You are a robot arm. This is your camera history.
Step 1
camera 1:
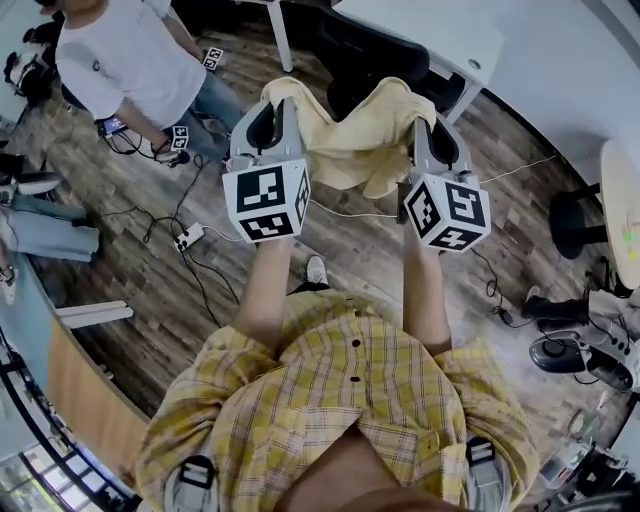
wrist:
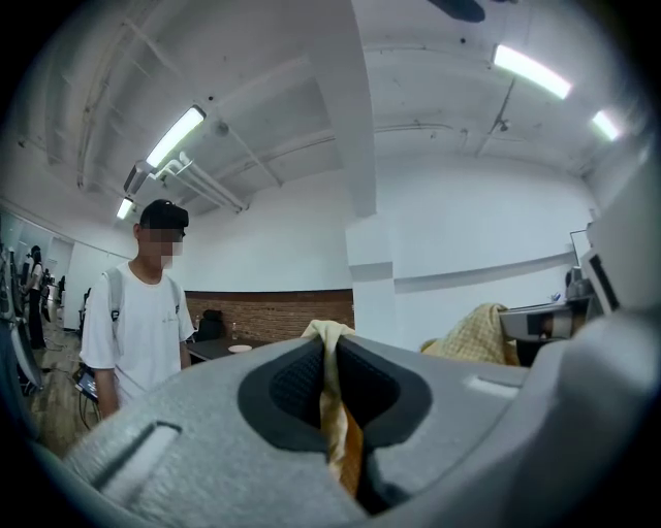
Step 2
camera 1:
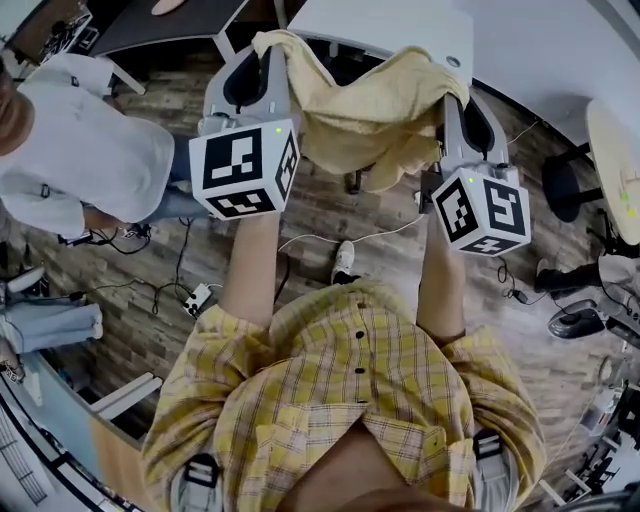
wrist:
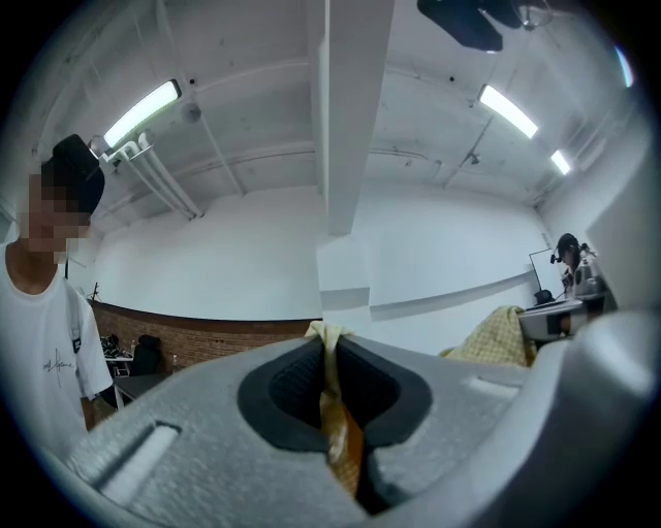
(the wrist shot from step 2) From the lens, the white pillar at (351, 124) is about 2 ft away.
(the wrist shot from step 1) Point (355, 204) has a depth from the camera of 5 ft.
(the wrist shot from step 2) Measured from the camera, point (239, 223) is 6 ft away.
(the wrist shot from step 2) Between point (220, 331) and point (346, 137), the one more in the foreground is point (346, 137).
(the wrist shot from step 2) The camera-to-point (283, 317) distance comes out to 4 ft.
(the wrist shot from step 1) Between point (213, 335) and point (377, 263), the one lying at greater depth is point (213, 335).
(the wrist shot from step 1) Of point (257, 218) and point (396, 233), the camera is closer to point (396, 233).
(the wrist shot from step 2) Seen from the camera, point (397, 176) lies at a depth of 6 ft.
